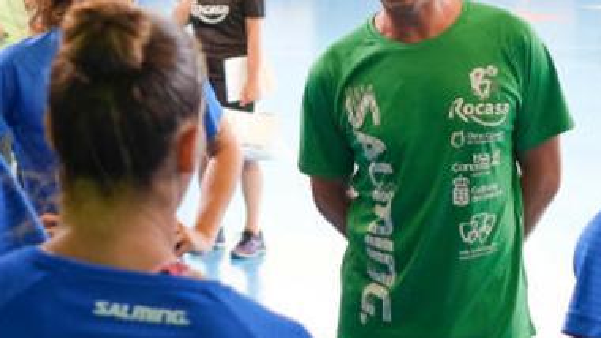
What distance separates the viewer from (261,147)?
5.37 m

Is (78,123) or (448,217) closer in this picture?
(78,123)

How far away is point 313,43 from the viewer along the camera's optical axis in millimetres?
16601

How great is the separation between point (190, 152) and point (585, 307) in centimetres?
53

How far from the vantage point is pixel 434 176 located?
3.11m

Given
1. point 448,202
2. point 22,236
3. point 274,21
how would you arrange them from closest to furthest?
point 22,236 < point 448,202 < point 274,21

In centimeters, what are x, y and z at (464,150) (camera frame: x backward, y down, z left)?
(-311, -4, -38)

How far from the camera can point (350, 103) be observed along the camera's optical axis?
3208mm

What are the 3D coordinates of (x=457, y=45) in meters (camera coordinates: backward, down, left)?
(-3.15, -0.29, -0.37)

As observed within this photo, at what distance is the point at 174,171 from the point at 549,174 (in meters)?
1.98

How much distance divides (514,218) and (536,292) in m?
3.42

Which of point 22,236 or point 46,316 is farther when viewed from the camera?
point 22,236

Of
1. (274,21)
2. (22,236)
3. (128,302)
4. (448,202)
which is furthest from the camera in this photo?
(274,21)

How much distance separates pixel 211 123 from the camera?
3331 millimetres

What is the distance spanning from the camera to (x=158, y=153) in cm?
148

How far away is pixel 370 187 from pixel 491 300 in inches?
15.5

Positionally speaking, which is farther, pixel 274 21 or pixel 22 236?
pixel 274 21

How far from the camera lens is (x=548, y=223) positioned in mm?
7950

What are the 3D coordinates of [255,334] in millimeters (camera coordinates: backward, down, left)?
(-1425, 177, 48)

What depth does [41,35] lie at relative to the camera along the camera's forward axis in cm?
346

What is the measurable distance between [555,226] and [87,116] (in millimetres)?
6663

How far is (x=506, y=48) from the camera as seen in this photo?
3.18m

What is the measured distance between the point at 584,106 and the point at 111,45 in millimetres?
11119
